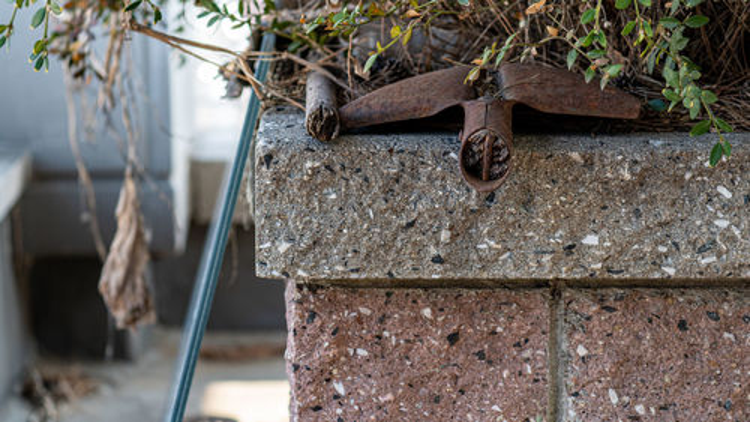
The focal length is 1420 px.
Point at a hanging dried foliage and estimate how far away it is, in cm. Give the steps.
Location: (128, 265)
Edges: (128, 171), (129, 328)
Size in the image = sqrt((129 - 128)**2 + (328 - 171)**2) = 157 px
Actual size ~ 24.0 cm
Distance from the camera = focal length * actual size / size in the image = 1420 * 24.0 / 157 = 217.1 cm
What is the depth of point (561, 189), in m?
1.369
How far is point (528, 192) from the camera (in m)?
1.369
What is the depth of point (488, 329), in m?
1.454
